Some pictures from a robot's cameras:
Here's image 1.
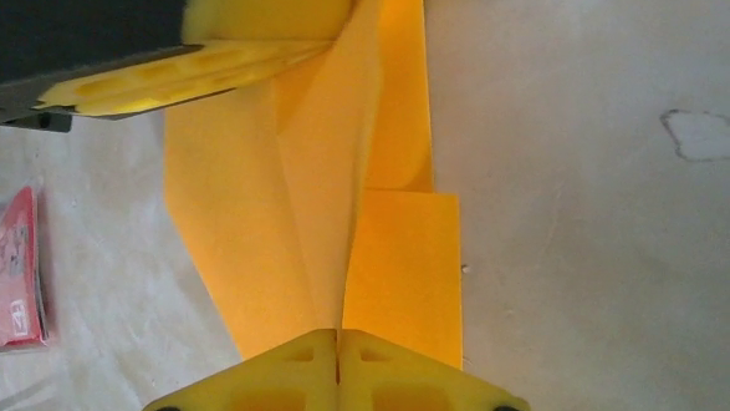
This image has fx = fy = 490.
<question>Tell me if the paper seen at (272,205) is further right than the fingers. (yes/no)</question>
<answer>No</answer>
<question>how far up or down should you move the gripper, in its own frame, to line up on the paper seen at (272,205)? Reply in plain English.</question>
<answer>Target offset 0.4 in up.</answer>
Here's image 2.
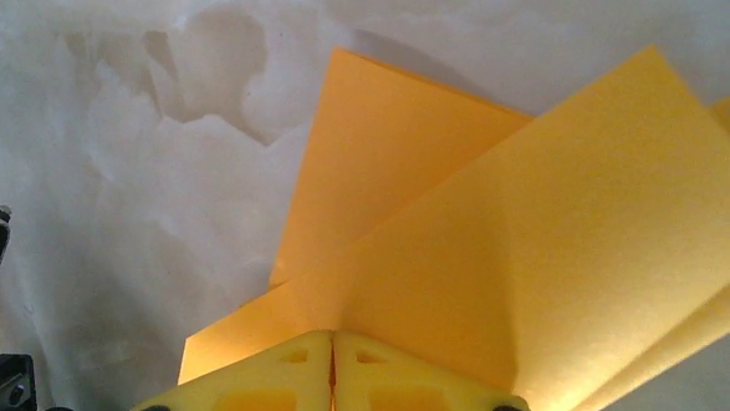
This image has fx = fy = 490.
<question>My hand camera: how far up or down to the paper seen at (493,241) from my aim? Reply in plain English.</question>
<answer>The paper seen at (493,241) is 1.2 in up.</answer>
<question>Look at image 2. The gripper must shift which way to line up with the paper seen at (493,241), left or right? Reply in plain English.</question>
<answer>Hmm, right.</answer>
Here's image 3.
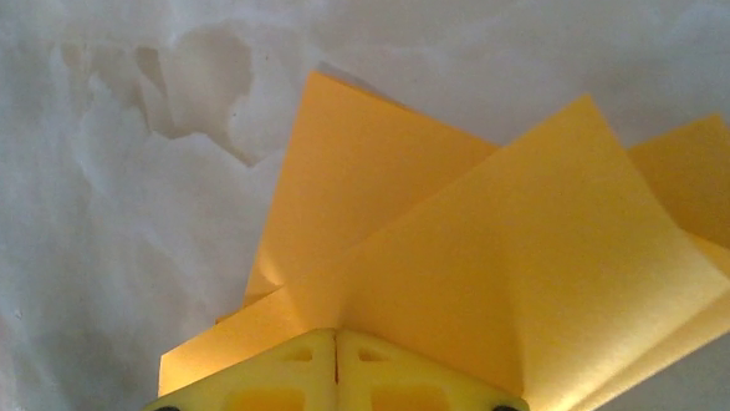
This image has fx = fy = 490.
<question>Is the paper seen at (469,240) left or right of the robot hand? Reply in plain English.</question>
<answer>Right, that's it.</answer>
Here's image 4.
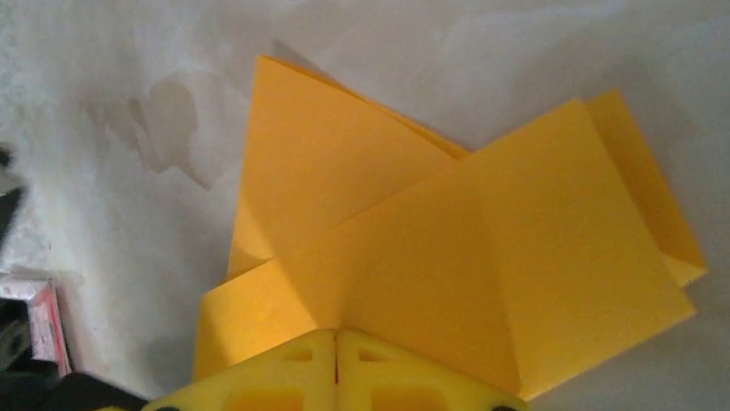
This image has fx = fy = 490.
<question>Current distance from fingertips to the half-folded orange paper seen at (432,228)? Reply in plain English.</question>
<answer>That's about 1.4 in.</answer>
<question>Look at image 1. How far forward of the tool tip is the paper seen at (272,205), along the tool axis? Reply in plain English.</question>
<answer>1.7 in.</answer>
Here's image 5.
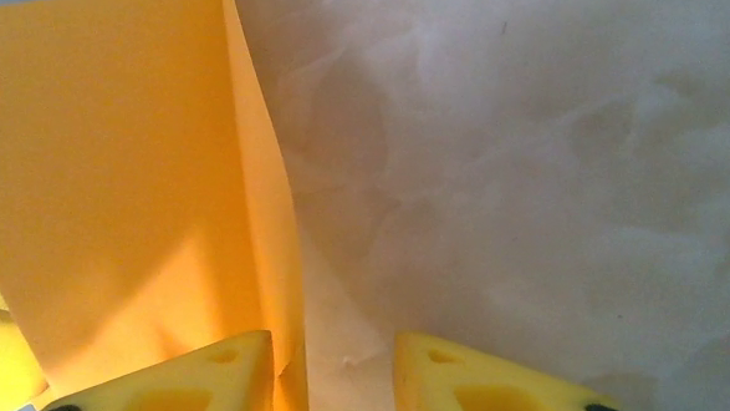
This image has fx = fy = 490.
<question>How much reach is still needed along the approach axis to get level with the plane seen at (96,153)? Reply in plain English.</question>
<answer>It's 1.5 in.</answer>
